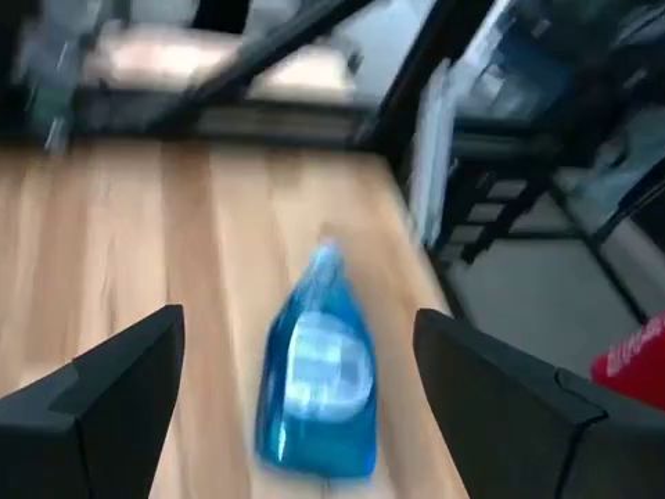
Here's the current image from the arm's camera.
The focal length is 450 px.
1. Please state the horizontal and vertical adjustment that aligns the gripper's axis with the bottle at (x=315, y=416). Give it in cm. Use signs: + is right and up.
(1.6, -11.5)
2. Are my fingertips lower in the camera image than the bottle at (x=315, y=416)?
no
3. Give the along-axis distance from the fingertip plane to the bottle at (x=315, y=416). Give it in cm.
10.6
